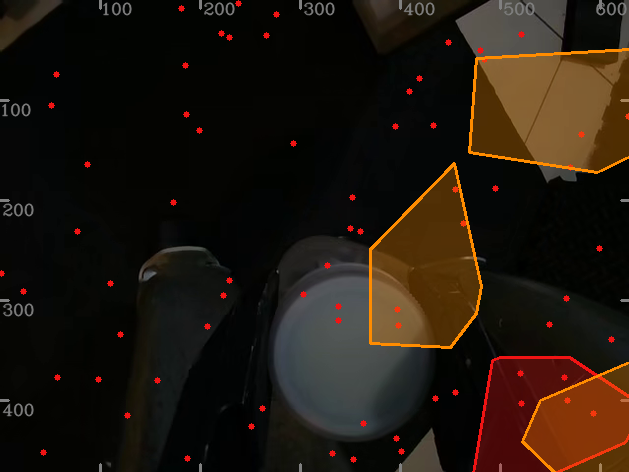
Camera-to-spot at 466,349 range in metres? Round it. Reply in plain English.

That's 0.08 meters.

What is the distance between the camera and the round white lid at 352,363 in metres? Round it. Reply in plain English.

Maybe 0.08 meters.

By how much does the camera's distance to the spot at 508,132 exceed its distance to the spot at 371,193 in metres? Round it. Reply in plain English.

The spot at 508,132 is farther by 0.12 meters.

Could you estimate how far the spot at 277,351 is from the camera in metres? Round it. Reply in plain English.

0.08 meters from the camera.

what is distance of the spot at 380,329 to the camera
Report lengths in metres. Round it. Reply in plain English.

Estimated at 0.09 meters.

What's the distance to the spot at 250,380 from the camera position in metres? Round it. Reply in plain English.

It's 0.07 meters away.

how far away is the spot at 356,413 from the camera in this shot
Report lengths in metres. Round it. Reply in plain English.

The depth is 0.08 meters.

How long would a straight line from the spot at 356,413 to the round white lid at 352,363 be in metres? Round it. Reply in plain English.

roughly 0.01 meters

